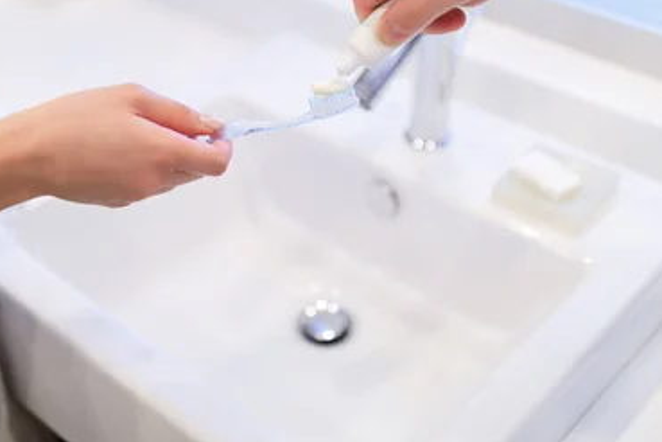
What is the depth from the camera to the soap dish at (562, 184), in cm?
81.3
